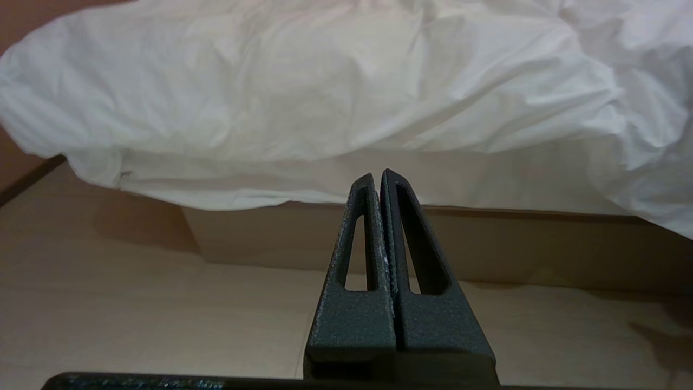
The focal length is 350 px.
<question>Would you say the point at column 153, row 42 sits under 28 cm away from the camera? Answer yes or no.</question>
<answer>no</answer>
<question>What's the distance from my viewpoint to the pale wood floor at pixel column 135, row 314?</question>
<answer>86.4 cm</answer>
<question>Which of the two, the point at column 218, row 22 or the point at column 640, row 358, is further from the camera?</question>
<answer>the point at column 640, row 358</answer>
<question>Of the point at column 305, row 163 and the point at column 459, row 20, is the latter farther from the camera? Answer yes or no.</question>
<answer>no</answer>
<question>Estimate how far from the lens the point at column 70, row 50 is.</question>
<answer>57.6 cm</answer>
